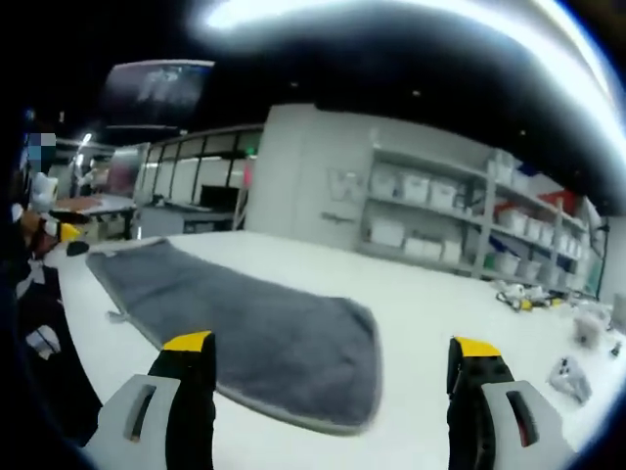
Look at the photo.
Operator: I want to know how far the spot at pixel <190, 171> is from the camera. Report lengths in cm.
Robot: Approx. 384 cm
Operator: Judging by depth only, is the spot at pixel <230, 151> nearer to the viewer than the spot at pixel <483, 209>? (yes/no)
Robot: No
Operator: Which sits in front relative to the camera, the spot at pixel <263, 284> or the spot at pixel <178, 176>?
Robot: The spot at pixel <263, 284>
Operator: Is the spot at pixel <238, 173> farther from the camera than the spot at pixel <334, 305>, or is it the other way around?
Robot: The spot at pixel <238, 173>
